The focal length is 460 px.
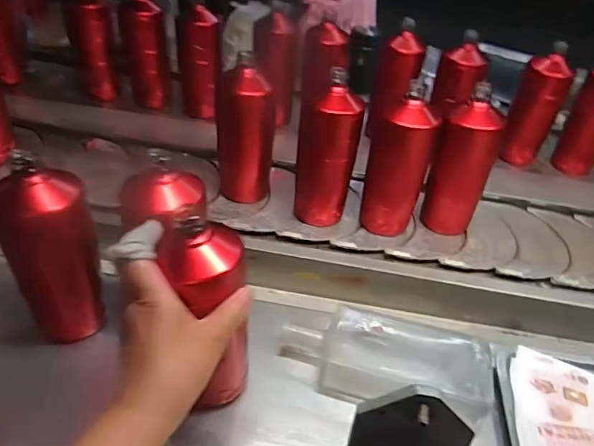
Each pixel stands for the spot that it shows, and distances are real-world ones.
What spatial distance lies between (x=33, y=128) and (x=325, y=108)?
0.55 meters

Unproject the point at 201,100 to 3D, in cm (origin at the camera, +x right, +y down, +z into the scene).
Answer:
(-18.8, -24.3, 93.3)

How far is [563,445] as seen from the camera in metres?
0.46

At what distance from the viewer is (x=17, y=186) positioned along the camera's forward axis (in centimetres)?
43.7

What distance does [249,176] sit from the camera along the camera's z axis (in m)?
0.70

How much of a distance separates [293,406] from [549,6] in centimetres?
142.0

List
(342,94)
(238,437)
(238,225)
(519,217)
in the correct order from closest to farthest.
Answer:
(238,437)
(342,94)
(238,225)
(519,217)

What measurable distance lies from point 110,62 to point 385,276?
2.359 ft

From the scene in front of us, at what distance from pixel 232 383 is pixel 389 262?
0.885 feet

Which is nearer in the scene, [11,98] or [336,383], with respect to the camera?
[336,383]

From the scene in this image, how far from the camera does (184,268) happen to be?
37.9cm

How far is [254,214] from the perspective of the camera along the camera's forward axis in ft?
2.28

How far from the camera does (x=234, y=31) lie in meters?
1.17

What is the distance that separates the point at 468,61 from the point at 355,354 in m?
0.55

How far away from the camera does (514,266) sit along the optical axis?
63.9 centimetres

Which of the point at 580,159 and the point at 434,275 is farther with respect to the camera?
the point at 580,159

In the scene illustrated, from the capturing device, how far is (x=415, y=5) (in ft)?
4.99

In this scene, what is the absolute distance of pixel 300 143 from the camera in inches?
25.25

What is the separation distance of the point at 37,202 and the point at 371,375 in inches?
14.36

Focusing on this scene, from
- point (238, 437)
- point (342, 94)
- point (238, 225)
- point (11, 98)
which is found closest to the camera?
point (238, 437)

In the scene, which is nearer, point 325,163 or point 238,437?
point 238,437

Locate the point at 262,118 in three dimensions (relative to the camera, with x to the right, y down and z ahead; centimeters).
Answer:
(-4.8, -14.5, 65.0)

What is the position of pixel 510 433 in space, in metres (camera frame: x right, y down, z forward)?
(0.214, 0.211, 0.452)
